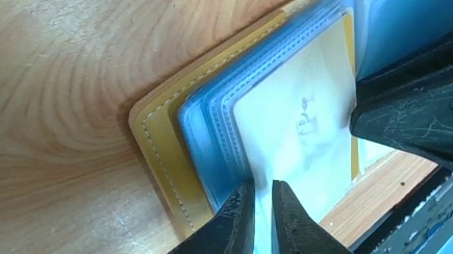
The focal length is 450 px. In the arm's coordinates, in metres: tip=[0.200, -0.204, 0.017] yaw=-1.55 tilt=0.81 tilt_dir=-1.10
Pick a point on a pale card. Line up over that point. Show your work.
Pale card: at (297, 119)
Where the gripper would land: (234, 169)
Offset right in the picture ≈ 0.015 m
Offset up in the picture ≈ 0.021 m
Picture right, in the arm's axes = (cos(yaw), sin(yaw)) = (cos(-1.55), sin(-1.55)) = (0.021, -1.000)
Picture up, in the arm's axes = (-sin(yaw), cos(yaw)) = (1.000, 0.021)
Move = offset right × picture right + offset up × picture up = 0.015 × (0.021, -1.000) + 0.021 × (1.000, 0.021) = (0.021, -0.015) m
Goal = tip + move = (0.200, -0.204) + (0.021, -0.015) = (0.221, -0.219) m
Distance to move = √(0.021² + (-0.015)²) = 0.026 m
Lined up to begin with (within 0.02 m)? 0.026 ≥ 0.02, so no
